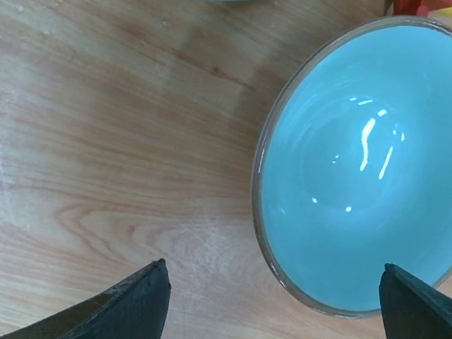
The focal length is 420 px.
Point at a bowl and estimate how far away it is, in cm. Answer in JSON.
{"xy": [379, 162], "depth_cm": 19.6}
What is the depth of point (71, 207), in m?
0.177
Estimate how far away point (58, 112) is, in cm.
16.5
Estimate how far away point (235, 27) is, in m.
0.182
